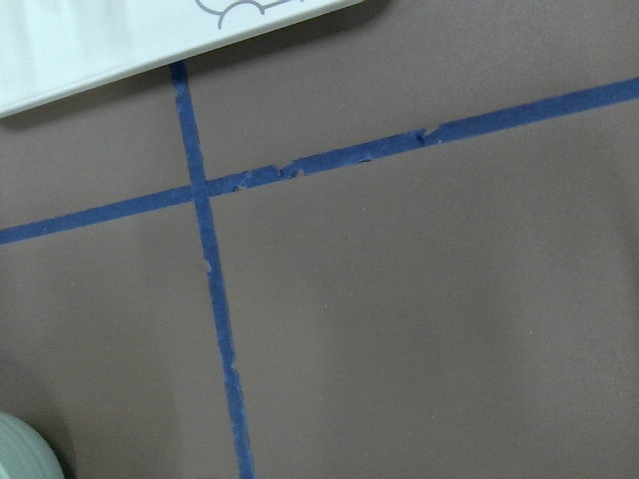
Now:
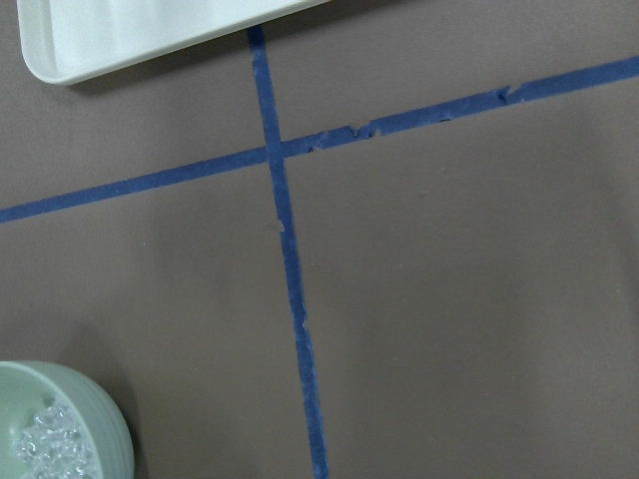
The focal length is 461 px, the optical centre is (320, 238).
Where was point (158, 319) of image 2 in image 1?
[89, 360]
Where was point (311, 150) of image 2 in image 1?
[236, 189]
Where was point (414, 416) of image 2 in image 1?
[342, 457]
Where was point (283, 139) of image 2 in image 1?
[207, 177]
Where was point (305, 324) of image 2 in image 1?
[233, 365]
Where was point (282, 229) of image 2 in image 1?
[209, 269]
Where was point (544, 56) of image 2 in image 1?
[460, 97]
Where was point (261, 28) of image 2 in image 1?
[183, 64]
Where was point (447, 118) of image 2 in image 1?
[368, 158]
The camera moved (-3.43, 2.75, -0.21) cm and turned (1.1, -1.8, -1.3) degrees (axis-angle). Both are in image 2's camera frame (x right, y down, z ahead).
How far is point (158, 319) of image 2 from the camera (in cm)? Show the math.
Match in image 1: (89, 360)
Lens distortion: small
Corrected for the turn = (89, 360) rotated by (-1.1, 1.8, 1.3) degrees = (103, 363)
Parallax in x = 103 - 158 = -55 px
Pixels from centre = 103 - 320 = -217 px
Depth = (focal length × move right - pixels from centre × move ahead) / parallax = (461 × (-3.43) - (-217) × (-0.21)) / (-55) = (-1581.23 - 45.57) / (-55) = -1626.8 / (-55) = 29.6 cm
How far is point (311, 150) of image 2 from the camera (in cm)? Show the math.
Match in image 1: (236, 189)
Lens distortion: small
Corrected for the turn = (236, 189) rotated by (-1.1, 1.8, 1.3) degrees = (252, 196)
Parallax in x = 252 - 311 = -59 px
Pixels from centre = 252 - 320 = -68 px
Depth = (focal length × move right - pixels from centre × move ahead) / parallax = (461 × (-3.43) - (-68) × (-0.21)) / (-59) = (-1581.23 - 14.28) / (-59) = -1595.51 / (-59) = 27.0 cm
